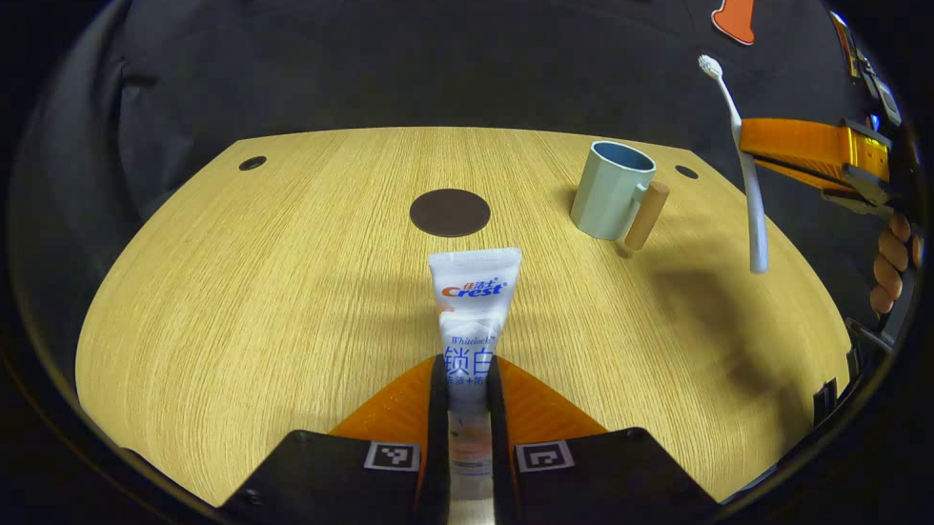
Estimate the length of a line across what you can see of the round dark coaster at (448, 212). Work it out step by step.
Real size ≈ 9.7 cm
Edges: (410, 212), (490, 212)
Apparent size = 490 - 410 = 80 px
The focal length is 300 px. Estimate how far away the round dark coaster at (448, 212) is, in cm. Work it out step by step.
Depth = focal length · real size / apparent size = 300 · 9.7 / 80 = 36.4 cm
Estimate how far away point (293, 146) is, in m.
0.508
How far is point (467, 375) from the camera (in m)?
0.123
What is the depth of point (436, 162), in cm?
47.1
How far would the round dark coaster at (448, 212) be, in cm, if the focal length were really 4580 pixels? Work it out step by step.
Depth = focal length · real size / apparent size = 4580 · 9.7 / 80 = 555.3 cm
